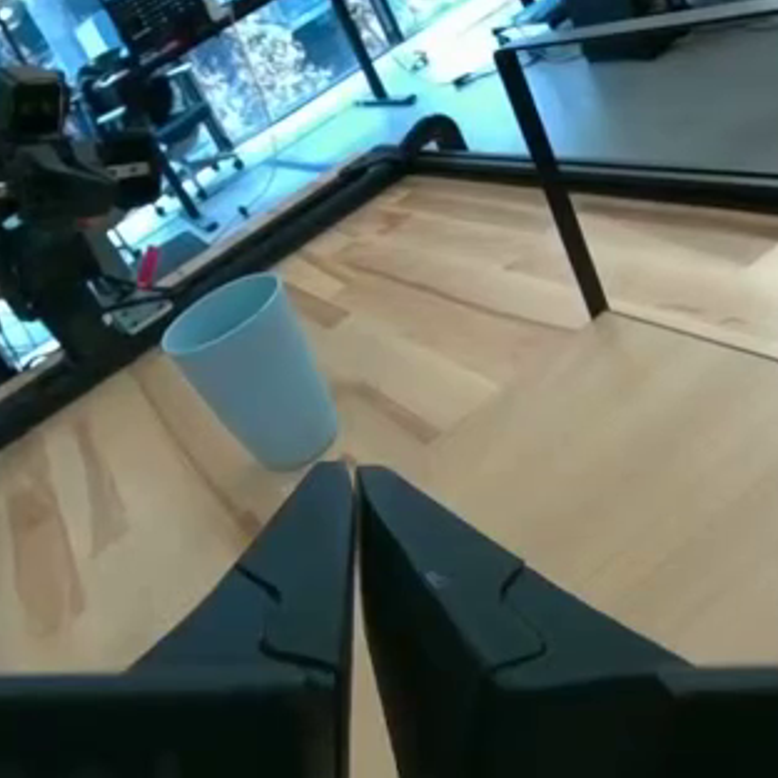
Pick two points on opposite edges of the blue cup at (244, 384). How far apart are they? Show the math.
Actual size ≈ 6.5 cm
Endpoints: (207, 403), (310, 352)
Size in pixels = √((310 − 207)² + (403 − 352)²) = 115 px
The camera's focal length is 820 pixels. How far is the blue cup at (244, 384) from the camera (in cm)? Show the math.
Distance from the camera = focal length × actual size / size in pixels = 820 × 6.5 / 115 = 46.3 cm
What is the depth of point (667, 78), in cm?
289.9
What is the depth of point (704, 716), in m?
0.037
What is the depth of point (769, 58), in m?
2.615
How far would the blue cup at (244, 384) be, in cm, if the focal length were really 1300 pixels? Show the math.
Distance from the camera = focal length × actual size / size in pixels = 1300 × 6.5 / 115 = 73.5 cm
